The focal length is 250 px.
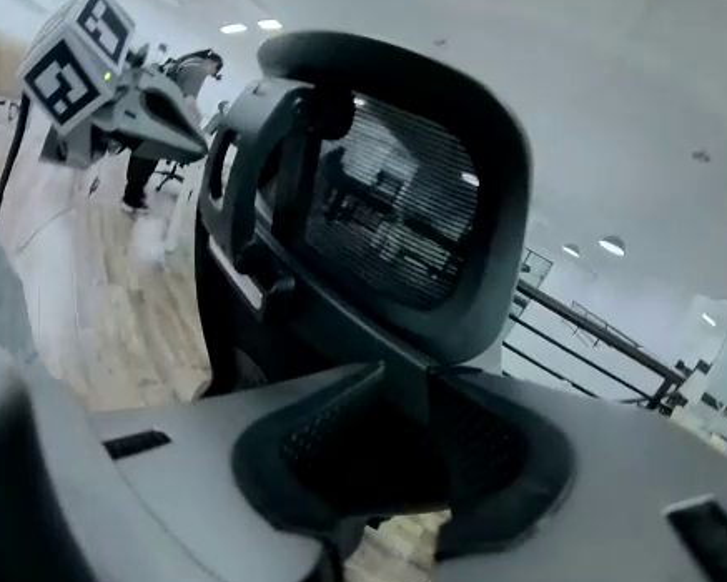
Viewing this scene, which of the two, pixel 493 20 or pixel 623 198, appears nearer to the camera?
pixel 493 20

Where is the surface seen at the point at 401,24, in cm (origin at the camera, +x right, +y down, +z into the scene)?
(32.1, -310.3, 190.6)

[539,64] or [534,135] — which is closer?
[539,64]

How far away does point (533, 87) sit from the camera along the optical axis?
1.999 meters

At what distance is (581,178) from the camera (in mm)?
2775

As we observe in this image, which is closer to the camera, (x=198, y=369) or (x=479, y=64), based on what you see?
(x=198, y=369)

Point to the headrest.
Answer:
[396,195]

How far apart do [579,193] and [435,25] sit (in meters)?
3.580

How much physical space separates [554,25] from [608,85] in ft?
2.841

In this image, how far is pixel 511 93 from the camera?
2.333 m

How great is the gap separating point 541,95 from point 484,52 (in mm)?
930

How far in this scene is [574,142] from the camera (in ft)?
7.517

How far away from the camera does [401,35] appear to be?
2052mm

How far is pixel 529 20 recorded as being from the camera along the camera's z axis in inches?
48.09

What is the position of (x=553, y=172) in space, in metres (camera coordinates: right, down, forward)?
(3.210, -1.936, 3.177)

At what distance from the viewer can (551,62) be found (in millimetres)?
1513

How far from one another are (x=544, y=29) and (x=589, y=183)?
2.566 metres

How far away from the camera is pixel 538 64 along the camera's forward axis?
1.648m
